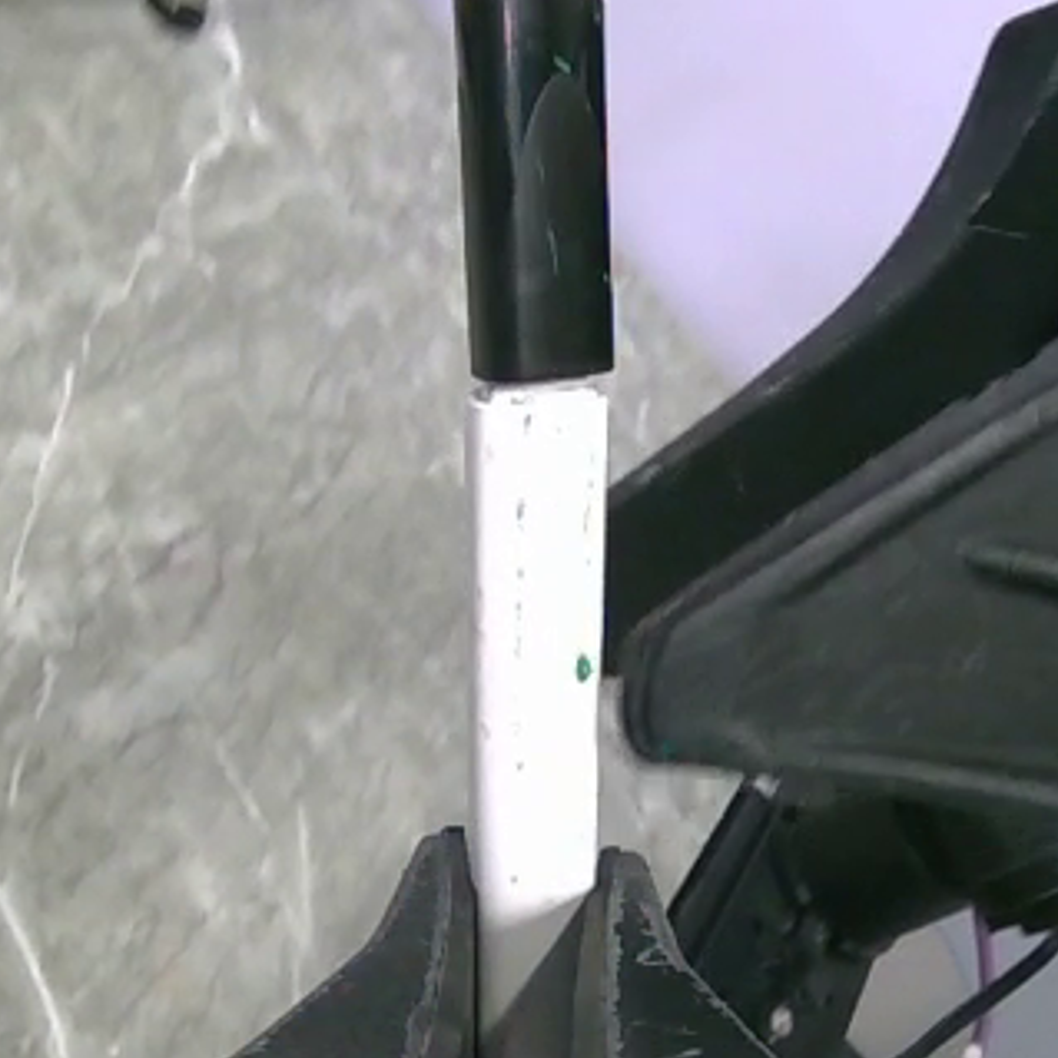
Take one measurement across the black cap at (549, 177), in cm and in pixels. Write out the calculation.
Actual size ≈ 1.1 cm
Opposite edges: (464, 180), (606, 176)
Size in the image = √((606 - 464)² + (180 - 176)²) = 142 px
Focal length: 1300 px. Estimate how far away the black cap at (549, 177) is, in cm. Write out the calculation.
Distance = focal length × actual size / size in the image = 1300 × 1.1 / 142 = 10.1 cm
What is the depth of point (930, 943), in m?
0.571
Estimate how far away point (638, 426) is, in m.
0.601
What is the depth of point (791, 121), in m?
0.652
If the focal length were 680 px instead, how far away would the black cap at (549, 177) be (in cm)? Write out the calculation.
Distance = focal length × actual size / size in the image = 680 × 1.1 / 142 = 5.3 cm
